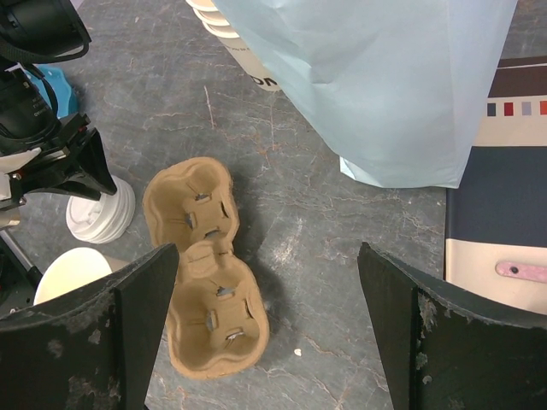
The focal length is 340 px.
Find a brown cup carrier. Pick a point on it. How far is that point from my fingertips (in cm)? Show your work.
Where the fingertips would meet: pixel (267, 252), depth ≈ 14.9 cm
Brown cup carrier: pixel (217, 319), depth ≈ 34.7 cm
Ahead = object depth - fingertip depth = 34.7 - 14.9 = 19.8 cm
Right of the fingertips ≈ -5.5 cm
Down from the fingertips ≈ 9.8 cm
Total distance = √(ahead² + right² + down²) = √(19.8² + (-5.5)² + 9.8²) = 22.8 cm
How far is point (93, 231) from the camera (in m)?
0.41
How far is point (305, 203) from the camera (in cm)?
35.5
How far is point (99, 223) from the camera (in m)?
0.40
